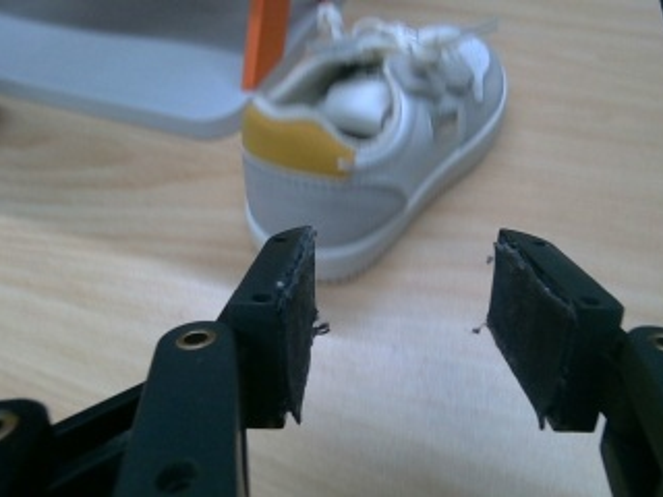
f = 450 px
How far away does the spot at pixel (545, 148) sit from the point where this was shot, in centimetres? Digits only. 22.0
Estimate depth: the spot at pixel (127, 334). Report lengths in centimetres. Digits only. 17.4
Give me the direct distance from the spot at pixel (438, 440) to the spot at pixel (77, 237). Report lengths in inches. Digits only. 6.8
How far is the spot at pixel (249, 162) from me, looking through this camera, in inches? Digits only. 6.3
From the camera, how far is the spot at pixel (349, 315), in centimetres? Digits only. 17.2
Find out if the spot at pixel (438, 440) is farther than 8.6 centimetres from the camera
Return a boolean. true
